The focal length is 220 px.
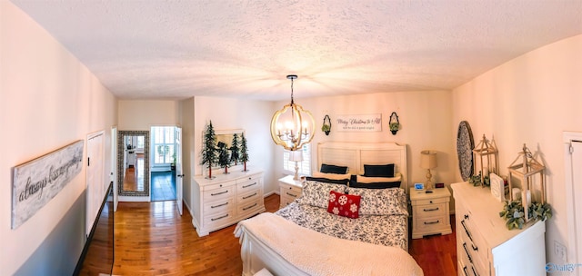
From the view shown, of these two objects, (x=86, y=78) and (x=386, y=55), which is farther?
(x=86, y=78)

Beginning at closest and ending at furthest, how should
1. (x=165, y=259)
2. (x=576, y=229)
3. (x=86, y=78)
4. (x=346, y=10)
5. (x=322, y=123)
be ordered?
(x=346, y=10) < (x=576, y=229) < (x=86, y=78) < (x=165, y=259) < (x=322, y=123)

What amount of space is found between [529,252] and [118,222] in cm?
559

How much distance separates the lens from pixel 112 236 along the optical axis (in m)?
2.23

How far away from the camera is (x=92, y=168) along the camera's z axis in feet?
8.75

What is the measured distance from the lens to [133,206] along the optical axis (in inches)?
195

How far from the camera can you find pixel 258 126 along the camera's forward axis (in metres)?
5.25

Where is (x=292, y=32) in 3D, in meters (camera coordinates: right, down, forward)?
(0.01, -0.65, 1.35)

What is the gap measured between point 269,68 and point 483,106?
245 cm

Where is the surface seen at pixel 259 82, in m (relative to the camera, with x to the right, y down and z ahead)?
(-0.40, -0.71, 2.82)

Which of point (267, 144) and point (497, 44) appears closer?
point (497, 44)

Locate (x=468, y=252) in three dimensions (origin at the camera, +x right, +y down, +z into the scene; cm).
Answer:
(160, 104, 200)

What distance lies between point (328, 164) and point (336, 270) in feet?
9.34

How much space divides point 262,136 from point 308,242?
340 centimetres

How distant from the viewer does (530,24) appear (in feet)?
4.09

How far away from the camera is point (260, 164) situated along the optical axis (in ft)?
17.5

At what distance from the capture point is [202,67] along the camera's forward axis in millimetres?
2111

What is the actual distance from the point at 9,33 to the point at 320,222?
2.99 meters

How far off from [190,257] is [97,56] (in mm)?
2683

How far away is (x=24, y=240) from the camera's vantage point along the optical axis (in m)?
1.17

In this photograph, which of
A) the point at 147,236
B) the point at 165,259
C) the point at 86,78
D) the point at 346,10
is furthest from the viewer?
the point at 147,236

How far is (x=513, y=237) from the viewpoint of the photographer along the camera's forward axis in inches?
55.8

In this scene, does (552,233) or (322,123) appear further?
(322,123)
